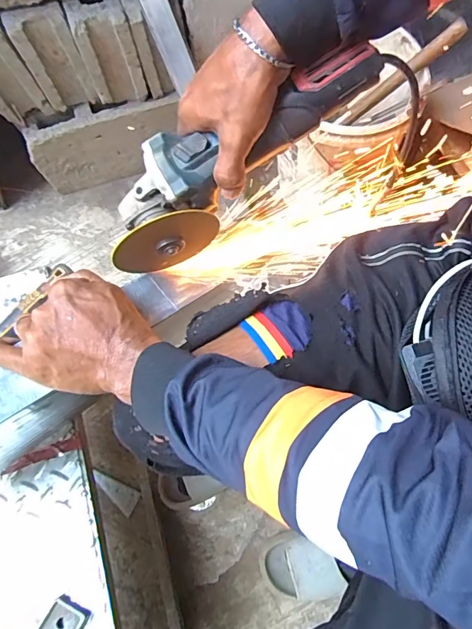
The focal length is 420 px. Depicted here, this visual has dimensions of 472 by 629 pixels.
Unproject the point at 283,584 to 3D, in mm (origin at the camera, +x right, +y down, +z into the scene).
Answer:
(91, 483, 751)

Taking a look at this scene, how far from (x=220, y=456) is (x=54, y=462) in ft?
1.337

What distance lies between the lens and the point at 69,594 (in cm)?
53.9

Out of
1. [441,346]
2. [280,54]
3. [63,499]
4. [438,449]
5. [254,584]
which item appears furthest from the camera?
[254,584]

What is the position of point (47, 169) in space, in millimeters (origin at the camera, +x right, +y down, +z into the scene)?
(-408, -323, 1011)

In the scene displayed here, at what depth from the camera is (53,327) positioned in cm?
35.6

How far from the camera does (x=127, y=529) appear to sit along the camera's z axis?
83.9 centimetres

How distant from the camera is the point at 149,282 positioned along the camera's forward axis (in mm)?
440

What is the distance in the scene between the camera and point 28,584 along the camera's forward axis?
21.63 inches

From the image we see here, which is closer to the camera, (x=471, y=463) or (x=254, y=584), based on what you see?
(x=471, y=463)

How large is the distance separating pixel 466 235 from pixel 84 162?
0.893 metres

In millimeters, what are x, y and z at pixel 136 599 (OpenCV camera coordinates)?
(-171, 513, 794)

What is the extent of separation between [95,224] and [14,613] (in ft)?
2.567

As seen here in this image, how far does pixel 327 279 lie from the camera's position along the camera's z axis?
1.346ft

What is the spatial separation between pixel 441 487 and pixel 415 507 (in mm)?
15

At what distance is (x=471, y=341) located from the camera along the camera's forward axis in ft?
0.882

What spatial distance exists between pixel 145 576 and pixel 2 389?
2.009ft

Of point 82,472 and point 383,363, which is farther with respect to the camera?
point 82,472

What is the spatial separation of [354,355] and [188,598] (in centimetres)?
65.7

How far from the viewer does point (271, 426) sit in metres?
0.253

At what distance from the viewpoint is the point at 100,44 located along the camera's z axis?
79.9 cm

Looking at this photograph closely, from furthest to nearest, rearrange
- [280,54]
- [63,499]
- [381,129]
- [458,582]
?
1. [381,129]
2. [63,499]
3. [280,54]
4. [458,582]
